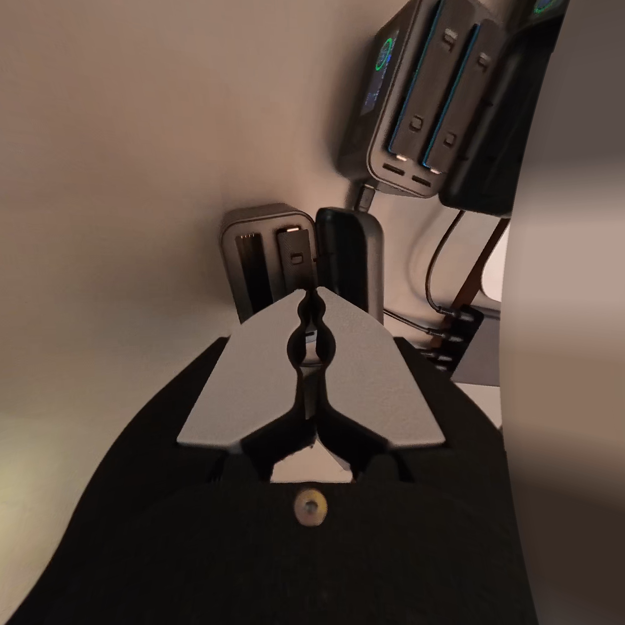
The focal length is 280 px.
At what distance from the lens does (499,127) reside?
0.135m

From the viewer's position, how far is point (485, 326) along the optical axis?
0.766 ft

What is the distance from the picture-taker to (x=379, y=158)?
0.133 m

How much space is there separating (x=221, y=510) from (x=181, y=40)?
0.191 meters

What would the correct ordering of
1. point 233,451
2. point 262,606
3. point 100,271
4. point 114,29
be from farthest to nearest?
point 100,271, point 114,29, point 233,451, point 262,606

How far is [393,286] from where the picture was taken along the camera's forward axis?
225 millimetres

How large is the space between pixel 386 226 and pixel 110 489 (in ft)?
0.651

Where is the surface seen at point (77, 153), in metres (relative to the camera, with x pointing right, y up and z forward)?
(-0.120, 0.081, 0.141)

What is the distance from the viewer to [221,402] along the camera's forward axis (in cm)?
7.3

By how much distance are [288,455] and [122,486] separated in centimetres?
3.8

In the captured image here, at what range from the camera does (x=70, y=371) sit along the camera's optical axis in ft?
0.617

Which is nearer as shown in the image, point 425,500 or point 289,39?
point 425,500

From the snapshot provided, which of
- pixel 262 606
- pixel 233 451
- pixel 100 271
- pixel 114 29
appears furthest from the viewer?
pixel 100 271

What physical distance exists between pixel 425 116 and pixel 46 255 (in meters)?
0.210

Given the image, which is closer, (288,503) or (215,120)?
(288,503)

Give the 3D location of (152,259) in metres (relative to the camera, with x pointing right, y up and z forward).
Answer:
(-0.098, 0.033, 0.172)

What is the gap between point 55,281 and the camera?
0.536 feet

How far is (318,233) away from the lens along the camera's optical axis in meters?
0.144

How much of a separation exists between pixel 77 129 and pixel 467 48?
0.185m

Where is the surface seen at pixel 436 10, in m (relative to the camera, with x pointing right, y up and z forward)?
(0.051, 0.123, 0.114)

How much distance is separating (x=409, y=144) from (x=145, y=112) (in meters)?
0.132

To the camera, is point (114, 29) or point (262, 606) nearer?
point (262, 606)

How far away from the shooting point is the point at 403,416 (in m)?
0.070
